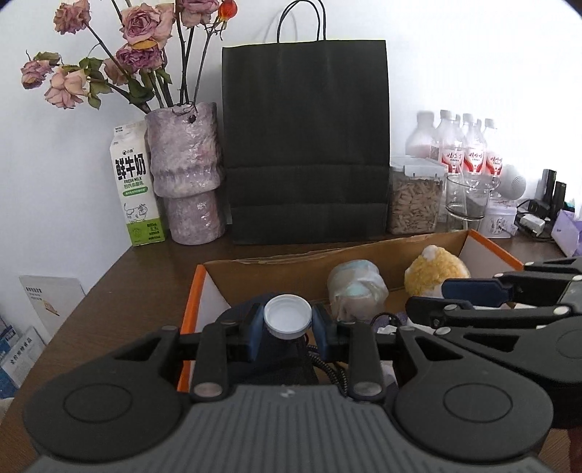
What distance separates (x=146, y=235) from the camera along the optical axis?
472 mm

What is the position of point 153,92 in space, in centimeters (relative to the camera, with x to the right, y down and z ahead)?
(-21.4, -24.0, 34.4)

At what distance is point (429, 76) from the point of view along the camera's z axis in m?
0.414

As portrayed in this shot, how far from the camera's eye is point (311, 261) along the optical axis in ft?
0.907

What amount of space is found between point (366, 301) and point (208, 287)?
0.483 feet

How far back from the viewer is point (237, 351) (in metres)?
0.092

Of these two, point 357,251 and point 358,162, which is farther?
point 358,162

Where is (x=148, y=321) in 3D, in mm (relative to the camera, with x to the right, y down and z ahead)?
(-168, 94, 287)

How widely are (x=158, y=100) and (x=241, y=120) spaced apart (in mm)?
139

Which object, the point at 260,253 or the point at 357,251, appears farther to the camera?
the point at 260,253

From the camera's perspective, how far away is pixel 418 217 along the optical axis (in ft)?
1.429

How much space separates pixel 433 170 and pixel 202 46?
0.472m

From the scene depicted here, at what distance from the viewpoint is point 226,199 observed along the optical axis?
47.3 cm

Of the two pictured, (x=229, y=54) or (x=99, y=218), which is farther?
(x=99, y=218)

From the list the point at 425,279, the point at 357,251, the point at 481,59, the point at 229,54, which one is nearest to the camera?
the point at 425,279

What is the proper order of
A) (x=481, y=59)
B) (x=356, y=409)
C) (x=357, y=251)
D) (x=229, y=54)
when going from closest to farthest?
1. (x=356, y=409)
2. (x=357, y=251)
3. (x=229, y=54)
4. (x=481, y=59)

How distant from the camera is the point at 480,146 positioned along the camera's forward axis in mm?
433

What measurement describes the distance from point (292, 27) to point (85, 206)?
0.634m

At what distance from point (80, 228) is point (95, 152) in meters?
0.221

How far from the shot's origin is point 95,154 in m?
0.494

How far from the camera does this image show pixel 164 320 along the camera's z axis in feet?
0.950

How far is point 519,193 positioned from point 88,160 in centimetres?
101.2

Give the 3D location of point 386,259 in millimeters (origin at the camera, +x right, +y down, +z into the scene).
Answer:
(108, 18, 286)
